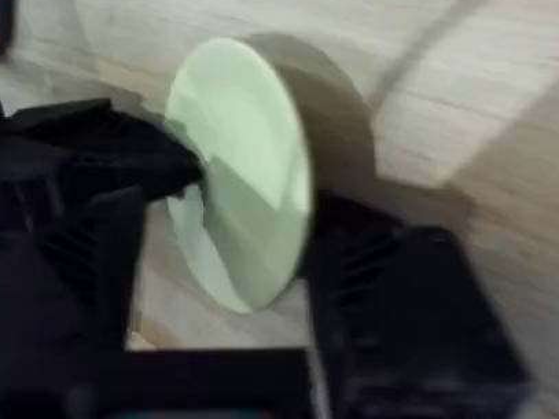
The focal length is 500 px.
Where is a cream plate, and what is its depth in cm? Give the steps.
Location: (239, 190)
Edges: (238, 40), (242, 312)
Size in the image = sqrt((242 - 238)^2 + (312 - 40)^2) = 272 px
Actual size: about 11.1 cm
Depth = focal length * actual size / size in the image = 500 * 11.1 / 272 = 20.4 cm
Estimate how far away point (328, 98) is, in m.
0.20
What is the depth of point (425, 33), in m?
0.18
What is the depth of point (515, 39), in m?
0.16
